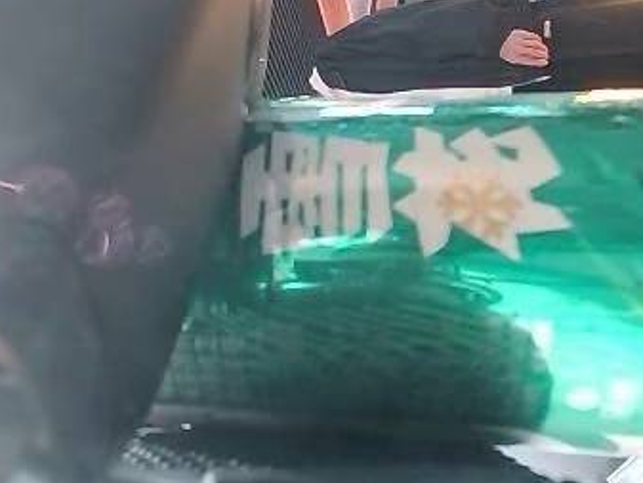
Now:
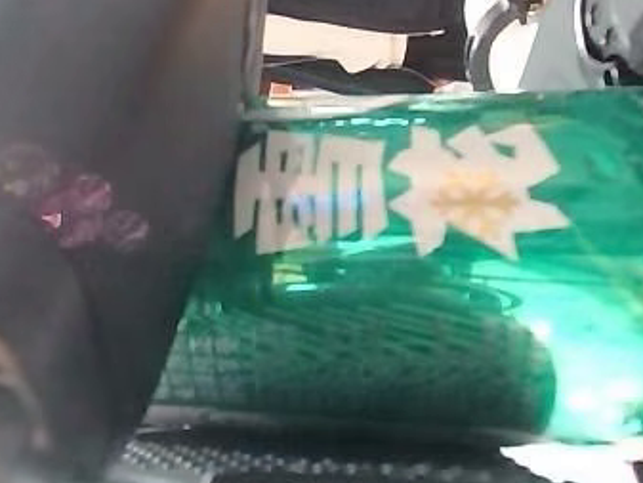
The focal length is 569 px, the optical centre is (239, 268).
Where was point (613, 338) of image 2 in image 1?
moved
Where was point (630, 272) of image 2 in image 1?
moved
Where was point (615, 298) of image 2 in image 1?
moved
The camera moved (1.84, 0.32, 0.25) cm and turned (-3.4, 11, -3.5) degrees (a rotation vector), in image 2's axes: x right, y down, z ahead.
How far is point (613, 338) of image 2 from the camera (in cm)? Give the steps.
In image 1: it moved, so can't triangulate
Depth by eye ~ 7.3 cm
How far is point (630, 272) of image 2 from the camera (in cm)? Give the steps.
In image 1: it moved, so can't triangulate
Depth by eye ~ 7.2 cm
